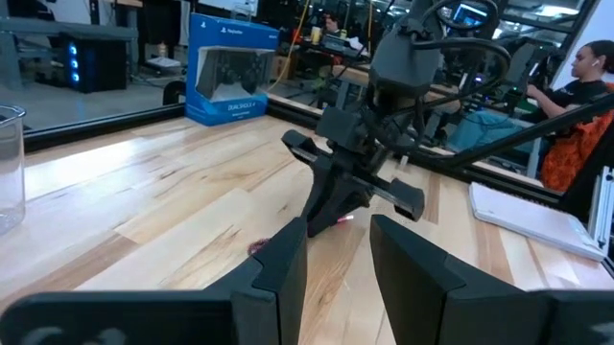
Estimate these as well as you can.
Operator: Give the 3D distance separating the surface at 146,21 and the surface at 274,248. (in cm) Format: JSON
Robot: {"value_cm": 417.1}
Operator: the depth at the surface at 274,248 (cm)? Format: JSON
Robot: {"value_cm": 7.8}
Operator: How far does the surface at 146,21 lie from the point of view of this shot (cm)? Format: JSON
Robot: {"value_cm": 341.5}
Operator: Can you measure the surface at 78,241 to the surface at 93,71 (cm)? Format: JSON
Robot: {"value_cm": 313.8}
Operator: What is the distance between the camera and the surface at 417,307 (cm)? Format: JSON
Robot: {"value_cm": 7.0}
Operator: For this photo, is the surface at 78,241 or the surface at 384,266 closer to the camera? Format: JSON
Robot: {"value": "surface at 384,266"}
